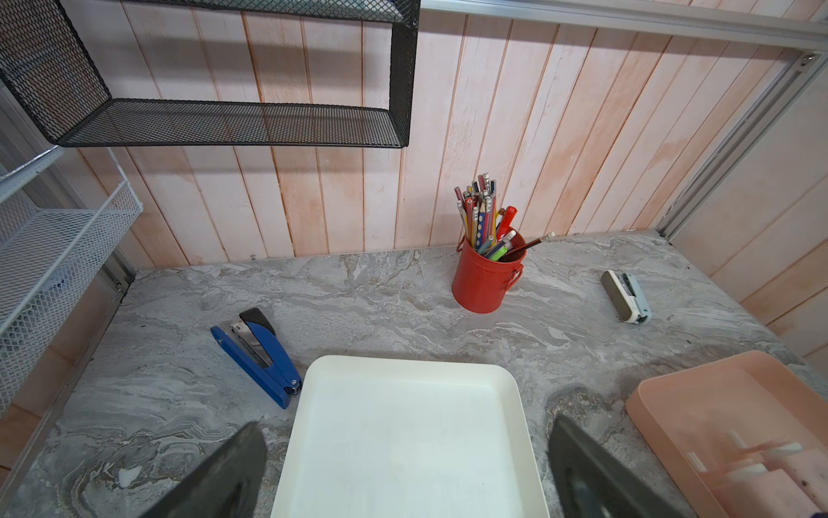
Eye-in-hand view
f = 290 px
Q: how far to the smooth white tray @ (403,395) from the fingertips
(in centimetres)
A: I'd put it at 30.7 centimeters.
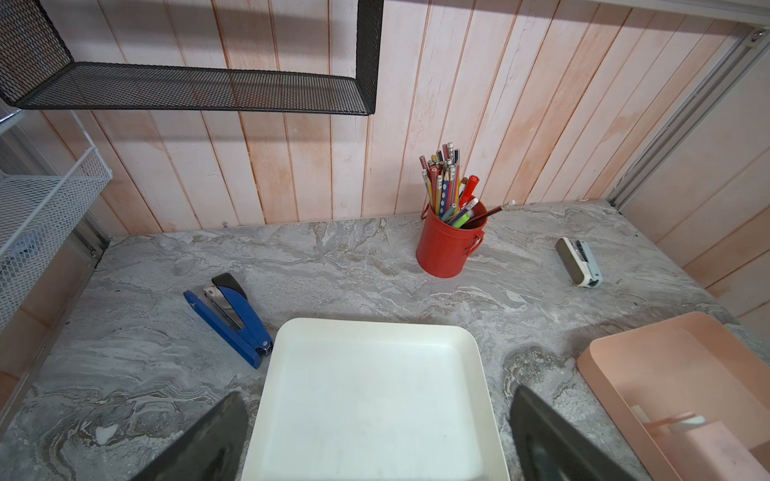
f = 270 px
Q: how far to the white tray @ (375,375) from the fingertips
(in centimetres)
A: I'd put it at 28.5 centimeters.
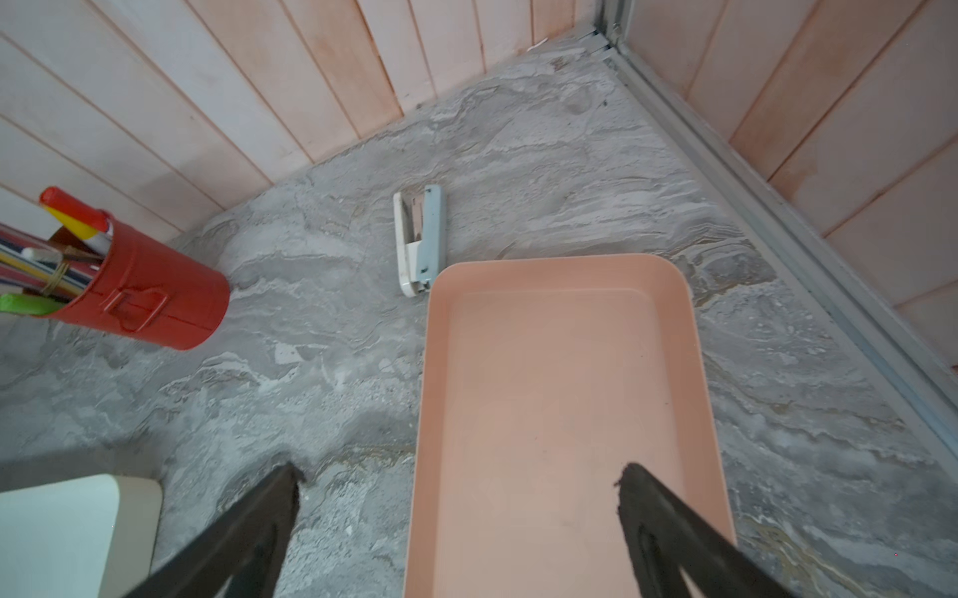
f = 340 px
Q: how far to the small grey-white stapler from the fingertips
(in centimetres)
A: I'd put it at 24.3 centimeters.
